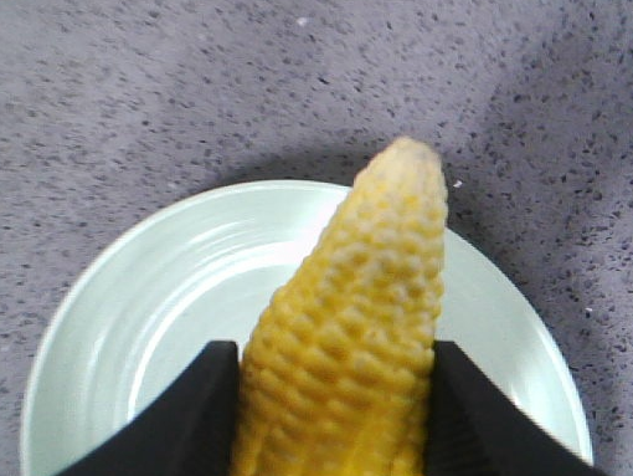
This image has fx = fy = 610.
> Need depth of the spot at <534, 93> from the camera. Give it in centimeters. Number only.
20.7
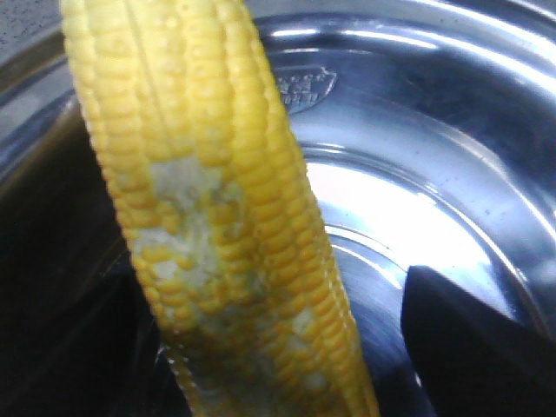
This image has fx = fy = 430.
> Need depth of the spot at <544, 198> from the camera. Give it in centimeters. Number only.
14.3
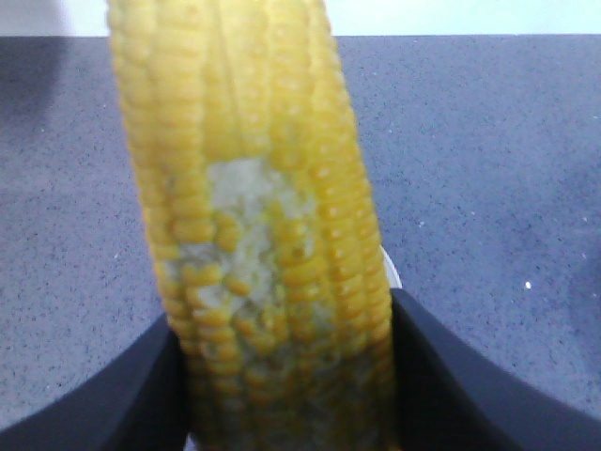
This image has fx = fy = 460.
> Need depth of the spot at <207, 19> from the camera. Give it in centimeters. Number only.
7.7
